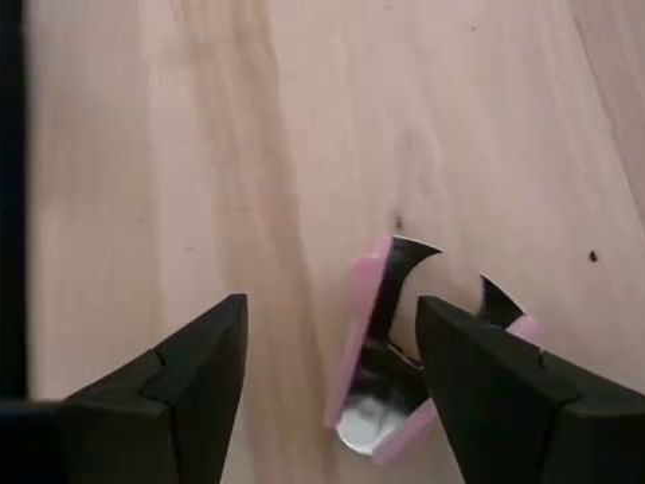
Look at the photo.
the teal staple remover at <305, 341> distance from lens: No teal staple remover in view
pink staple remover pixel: <384, 350>
